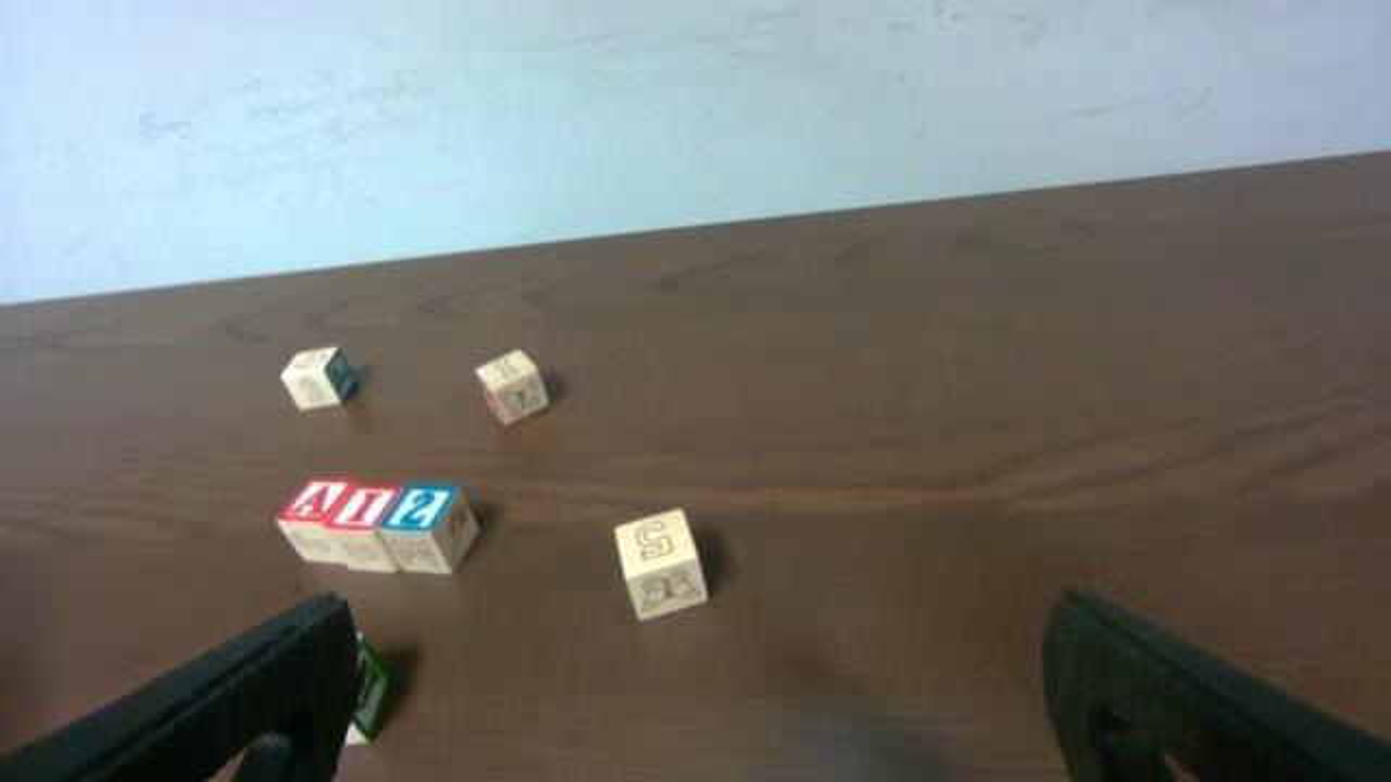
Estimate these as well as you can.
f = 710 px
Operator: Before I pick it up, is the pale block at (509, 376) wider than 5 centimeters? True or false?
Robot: False
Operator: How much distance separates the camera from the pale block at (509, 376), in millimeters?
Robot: 412
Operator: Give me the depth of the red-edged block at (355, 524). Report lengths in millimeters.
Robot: 328
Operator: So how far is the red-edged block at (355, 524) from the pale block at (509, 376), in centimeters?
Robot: 12.1
